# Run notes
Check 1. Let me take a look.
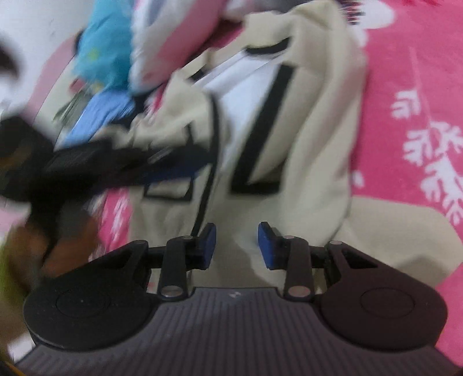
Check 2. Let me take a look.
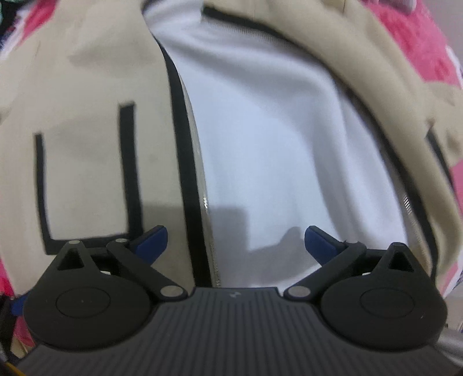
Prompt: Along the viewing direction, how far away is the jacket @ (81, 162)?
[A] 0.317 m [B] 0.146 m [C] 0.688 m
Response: [B] 0.146 m

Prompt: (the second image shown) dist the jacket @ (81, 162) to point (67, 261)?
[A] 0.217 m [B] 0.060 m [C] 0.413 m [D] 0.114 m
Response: [D] 0.114 m

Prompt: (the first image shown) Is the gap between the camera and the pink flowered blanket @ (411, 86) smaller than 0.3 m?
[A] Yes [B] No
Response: [A] Yes

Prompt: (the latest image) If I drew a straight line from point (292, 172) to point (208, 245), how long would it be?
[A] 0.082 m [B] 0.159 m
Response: [A] 0.082 m

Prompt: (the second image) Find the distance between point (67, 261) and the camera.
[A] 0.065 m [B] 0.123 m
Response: [A] 0.065 m

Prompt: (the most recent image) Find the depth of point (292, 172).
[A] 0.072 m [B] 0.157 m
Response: [B] 0.157 m

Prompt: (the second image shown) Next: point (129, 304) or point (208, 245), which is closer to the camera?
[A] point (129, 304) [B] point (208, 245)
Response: [A] point (129, 304)

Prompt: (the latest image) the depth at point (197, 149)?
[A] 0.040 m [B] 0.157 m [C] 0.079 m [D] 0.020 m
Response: [B] 0.157 m

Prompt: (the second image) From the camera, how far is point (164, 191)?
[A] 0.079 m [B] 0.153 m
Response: [B] 0.153 m

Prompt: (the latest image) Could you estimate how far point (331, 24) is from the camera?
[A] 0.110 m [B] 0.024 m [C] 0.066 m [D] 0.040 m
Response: [A] 0.110 m

